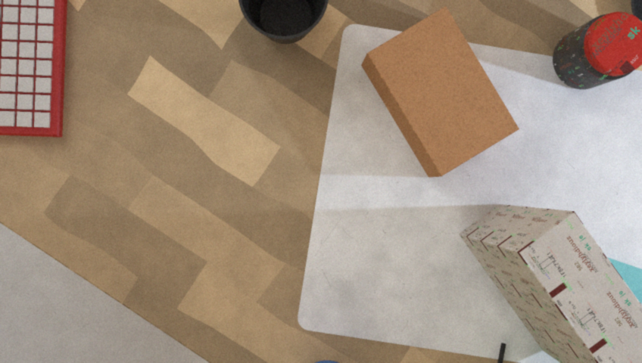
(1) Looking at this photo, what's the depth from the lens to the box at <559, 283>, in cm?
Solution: Roughly 54.2 cm.
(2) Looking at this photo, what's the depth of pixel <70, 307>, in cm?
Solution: Roughly 149.8 cm.
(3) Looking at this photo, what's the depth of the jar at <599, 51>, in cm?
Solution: Roughly 65.7 cm.
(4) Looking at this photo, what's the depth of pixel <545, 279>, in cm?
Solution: Roughly 54.2 cm.
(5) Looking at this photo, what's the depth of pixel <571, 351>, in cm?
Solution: Roughly 60.8 cm.
